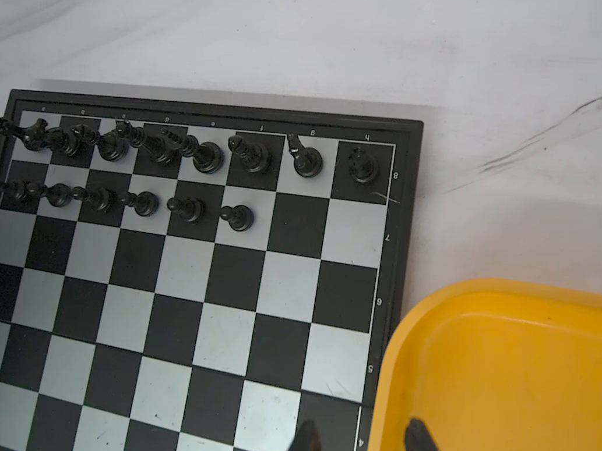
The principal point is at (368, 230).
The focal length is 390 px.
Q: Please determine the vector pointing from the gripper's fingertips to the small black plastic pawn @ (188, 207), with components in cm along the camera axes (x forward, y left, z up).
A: (15.1, 10.5, 5.7)
